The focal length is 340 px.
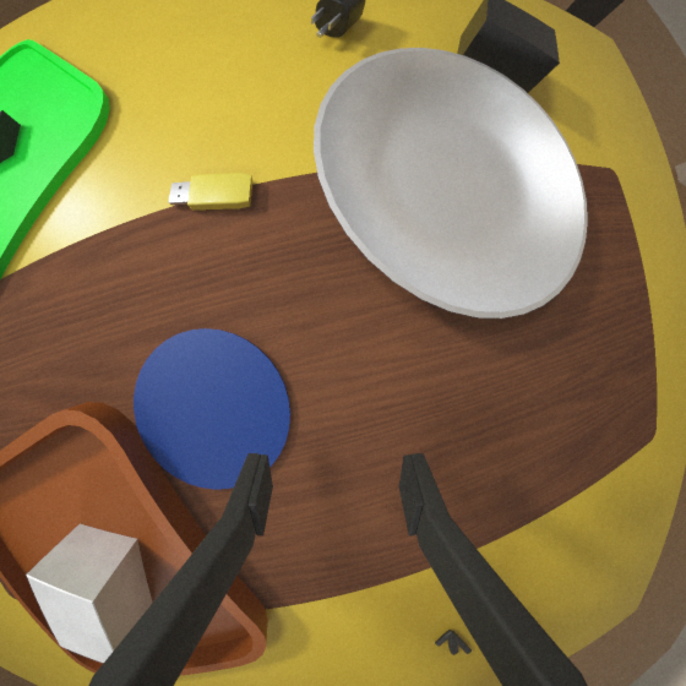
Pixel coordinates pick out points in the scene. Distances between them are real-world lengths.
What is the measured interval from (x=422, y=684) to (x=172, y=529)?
0.27 meters

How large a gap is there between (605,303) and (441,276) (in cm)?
15.3

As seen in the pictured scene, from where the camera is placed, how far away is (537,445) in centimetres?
19.4

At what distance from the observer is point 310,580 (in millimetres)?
175

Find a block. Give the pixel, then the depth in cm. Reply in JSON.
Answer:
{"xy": [92, 591], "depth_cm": 10.0}

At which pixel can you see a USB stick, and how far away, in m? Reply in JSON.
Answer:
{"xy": [213, 191], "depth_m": 0.155}

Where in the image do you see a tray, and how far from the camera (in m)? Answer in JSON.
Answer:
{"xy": [105, 501], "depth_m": 0.153}

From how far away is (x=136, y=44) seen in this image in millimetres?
149

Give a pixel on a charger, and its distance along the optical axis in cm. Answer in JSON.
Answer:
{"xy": [338, 12], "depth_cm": 14.5}

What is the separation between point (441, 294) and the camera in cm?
15.5

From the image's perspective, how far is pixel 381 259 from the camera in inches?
5.81

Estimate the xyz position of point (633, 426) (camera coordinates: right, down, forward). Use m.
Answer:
(0.252, 0.073, 0.212)

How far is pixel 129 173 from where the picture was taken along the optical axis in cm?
15.6

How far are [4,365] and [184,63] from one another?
23.6cm

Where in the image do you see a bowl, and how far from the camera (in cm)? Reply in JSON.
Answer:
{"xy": [451, 181], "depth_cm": 17.8}

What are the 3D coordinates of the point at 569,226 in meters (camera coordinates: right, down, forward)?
(0.140, -0.072, 0.169)

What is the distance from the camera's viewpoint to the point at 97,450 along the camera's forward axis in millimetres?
153

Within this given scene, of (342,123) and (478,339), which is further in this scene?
(478,339)

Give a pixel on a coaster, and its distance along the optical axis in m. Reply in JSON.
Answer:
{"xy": [210, 407], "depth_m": 0.162}

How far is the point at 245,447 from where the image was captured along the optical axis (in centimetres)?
16.5

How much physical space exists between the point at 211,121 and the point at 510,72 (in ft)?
0.68
